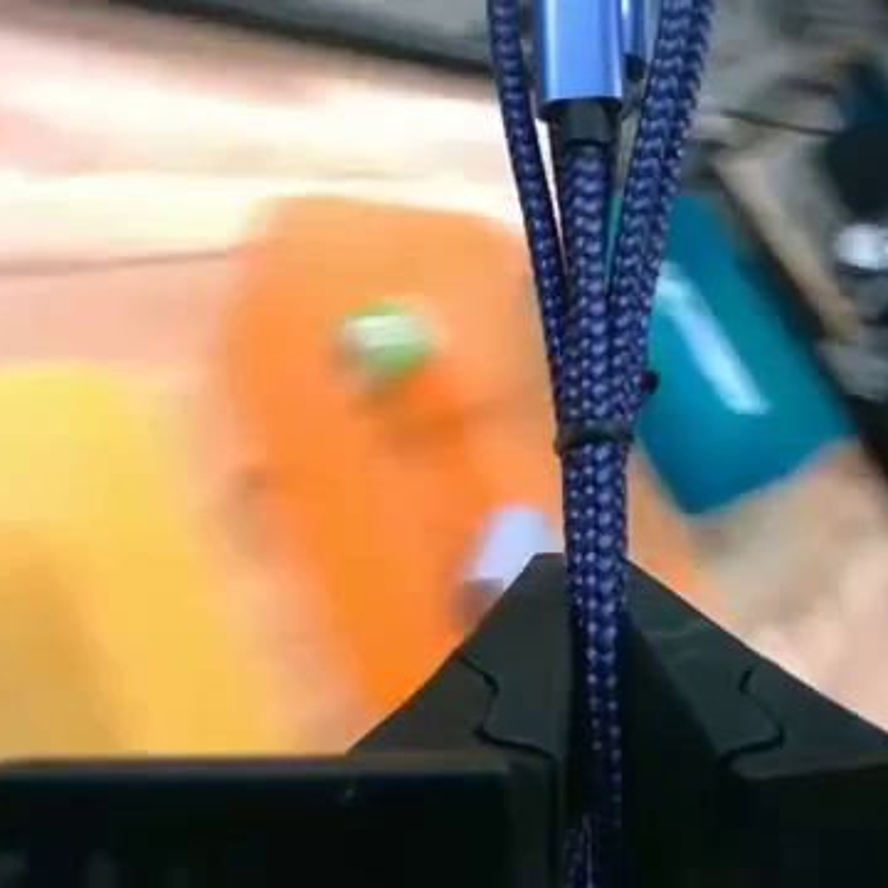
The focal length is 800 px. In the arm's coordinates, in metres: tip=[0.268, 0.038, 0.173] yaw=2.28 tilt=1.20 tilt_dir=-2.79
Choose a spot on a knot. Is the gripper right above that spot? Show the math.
Knot: at (583, 437)
Spot straight below the gripper: (98, 849)
Error right in the picture ≈ -0.025 m (measured parallel to the ground, though from here the point appears right of the landing spot)
Error up in the picture ≈ -0.003 m
Picture right, in the arm's axes = (cos(yaw), sin(yaw)) = (cos(2.28), sin(2.28)) = (-0.651, 0.759)
Picture up, in the arm's axes = (-sin(yaw), cos(yaw)) = (-0.759, -0.651)
Move = error right · picture right + error up · picture up = -0.025 · (-0.651, 0.759) + (-0.003) · (-0.759, -0.651) = (0.019, -0.017) m
Goal = tip + move = (0.268, 0.038) + (0.019, -0.017) = (0.287, 0.021) m
Distance to move = √(0.019² + (-0.017)²) = 0.025 m
Lined up (within 0.02 m)? 0.025 ≥ 0.02, so no
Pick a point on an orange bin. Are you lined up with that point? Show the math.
Orange bin: at (405, 469)
Spot straight below the gripper: (98, 849)
Error right in the picture ≈ 0.075 m
Error up in the picture ≈ 0.165 m
Picture right, in the arm's axes = (cos(yaw), sin(yaw)) = (cos(2.28), sin(2.28)) = (-0.651, 0.759)
Picture up, in the arm's axes = (-sin(yaw), cos(yaw)) = (-0.759, -0.651)
Move = error right · picture right + error up · picture up = 0.075 · (-0.651, 0.759) + 0.165 · (-0.759, -0.651) = (-0.174, -0.050) m
Goal = tip + move = (0.268, 0.038) + (-0.174, -0.050) = (0.094, -0.012) m
Distance to move = √((-0.174)² + (-0.050)²) = 0.181 m
Lined up (within 0.02 m)? 0.181 ≥ 0.02, so no
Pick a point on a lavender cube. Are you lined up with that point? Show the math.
Lavender cube: at (509, 536)
Spot straight below the gripper: (98, 849)
Error right in the picture ≈ 0.111 m
Error up in the picture ≈ 0.133 m
Picture right, in the arm's axes = (cos(yaw), sin(yaw)) = (cos(2.28), sin(2.28)) = (-0.651, 0.759)
Picture up, in the arm's axes = (-sin(yaw), cos(yaw)) = (-0.759, -0.651)
Move = error right · picture right + error up · picture up = 0.111 · (-0.651, 0.759) + 0.133 · (-0.759, -0.651) = (-0.173, -0.002) m
Goal = tip + move = (0.268, 0.038) + (-0.173, -0.002) = (0.095, 0.036) m
Distance to move = √((-0.173)² + (-0.002)²) = 0.173 m
Lined up (within 0.02 m)? 0.173 ≥ 0.02, so no
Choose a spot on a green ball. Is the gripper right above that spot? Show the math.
Green ball: at (381, 339)
Spot straight below the gripper: (98, 849)
Error right in the picture ≈ 0.043 m
Error up in the picture ≈ 0.212 m
Picture right, in the arm's axes = (cos(yaw), sin(yaw)) = (cos(2.28), sin(2.28)) = (-0.651, 0.759)
Picture up, in the arm's axes = (-sin(yaw), cos(yaw)) = (-0.759, -0.651)
Move = error right · picture right + error up · picture up = 0.043 · (-0.651, 0.759) + 0.212 · (-0.759, -0.651) = (-0.189, -0.105) m
Goal = tip + move = (0.268, 0.038) + (-0.189, -0.105) = (0.079, -0.067) m
Distance to move = √((-0.189)² + (-0.105)²) = 0.216 m
Lined up (within 0.02 m)? 0.216 ≥ 0.02, so no
